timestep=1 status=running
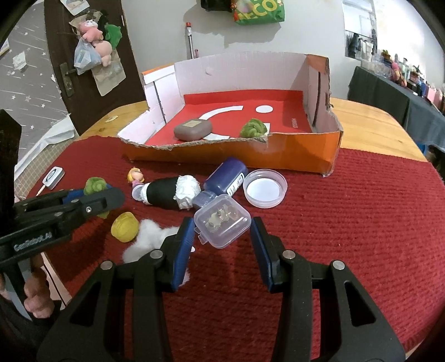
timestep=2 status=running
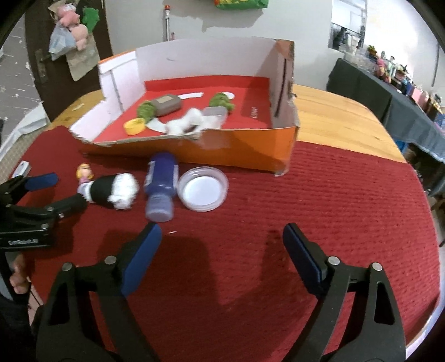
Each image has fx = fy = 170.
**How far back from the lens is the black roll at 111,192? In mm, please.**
The camera is 130 millimeters from the black roll at 111,192.

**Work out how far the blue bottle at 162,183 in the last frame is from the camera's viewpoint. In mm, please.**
Somewhere near 129 millimeters.

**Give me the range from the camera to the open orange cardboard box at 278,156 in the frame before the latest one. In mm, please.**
156 millimeters or so.

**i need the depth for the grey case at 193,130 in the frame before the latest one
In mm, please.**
I'd say 225 millimeters.

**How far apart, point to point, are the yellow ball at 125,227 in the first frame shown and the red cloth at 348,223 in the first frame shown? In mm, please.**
I get 196 millimeters.

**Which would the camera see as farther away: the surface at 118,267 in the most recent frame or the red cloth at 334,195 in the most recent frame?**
Looks like the red cloth at 334,195 in the most recent frame.

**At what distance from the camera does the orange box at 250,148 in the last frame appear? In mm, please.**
Estimated at 130 millimeters.

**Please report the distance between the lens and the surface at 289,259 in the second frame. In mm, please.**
Its depth is about 108 millimeters.

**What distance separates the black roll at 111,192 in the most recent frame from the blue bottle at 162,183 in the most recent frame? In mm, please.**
About 52 millimeters, straight-line.

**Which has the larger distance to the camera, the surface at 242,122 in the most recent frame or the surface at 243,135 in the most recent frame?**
The more distant is the surface at 242,122 in the most recent frame.

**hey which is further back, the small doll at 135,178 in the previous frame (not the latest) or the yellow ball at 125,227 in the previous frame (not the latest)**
The farther one is the small doll.

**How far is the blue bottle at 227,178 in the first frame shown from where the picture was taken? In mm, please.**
It's roughly 149 millimeters from the lens.

